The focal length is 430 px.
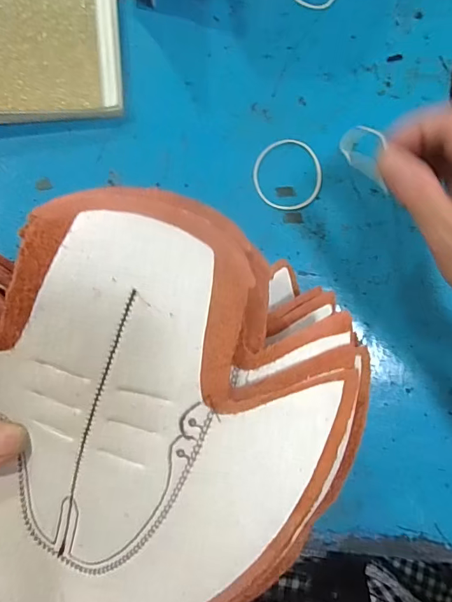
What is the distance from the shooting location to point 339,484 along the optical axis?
0.596 feet

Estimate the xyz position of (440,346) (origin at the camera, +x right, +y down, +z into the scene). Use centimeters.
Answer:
(15.7, 3.3, 31.5)

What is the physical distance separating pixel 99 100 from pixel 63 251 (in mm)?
189

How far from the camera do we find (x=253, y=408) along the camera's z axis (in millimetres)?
170

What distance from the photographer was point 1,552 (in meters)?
0.198

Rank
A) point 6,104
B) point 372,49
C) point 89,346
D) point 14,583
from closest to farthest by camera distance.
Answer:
point 89,346 < point 14,583 < point 6,104 < point 372,49

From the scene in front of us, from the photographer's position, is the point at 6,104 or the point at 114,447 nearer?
the point at 114,447

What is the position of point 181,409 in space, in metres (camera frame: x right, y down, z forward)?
(-0.017, 0.041, 0.167)

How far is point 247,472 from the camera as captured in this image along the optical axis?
0.167 meters

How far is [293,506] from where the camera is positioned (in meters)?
0.168

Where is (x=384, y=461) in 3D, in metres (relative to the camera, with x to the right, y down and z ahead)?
(0.111, 0.112, 0.304)

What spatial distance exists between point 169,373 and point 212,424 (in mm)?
26

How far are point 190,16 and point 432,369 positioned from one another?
1.057ft

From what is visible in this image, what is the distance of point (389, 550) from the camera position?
298 millimetres

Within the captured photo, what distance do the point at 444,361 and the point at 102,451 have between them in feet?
0.831

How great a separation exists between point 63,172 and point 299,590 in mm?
347

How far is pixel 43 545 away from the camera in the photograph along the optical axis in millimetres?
196

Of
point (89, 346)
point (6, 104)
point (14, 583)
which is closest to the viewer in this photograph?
point (89, 346)

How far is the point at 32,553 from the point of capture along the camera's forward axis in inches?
7.73

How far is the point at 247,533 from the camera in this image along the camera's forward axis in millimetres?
168

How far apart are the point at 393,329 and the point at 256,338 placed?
0.555 feet

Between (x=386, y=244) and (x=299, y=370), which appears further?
(x=386, y=244)
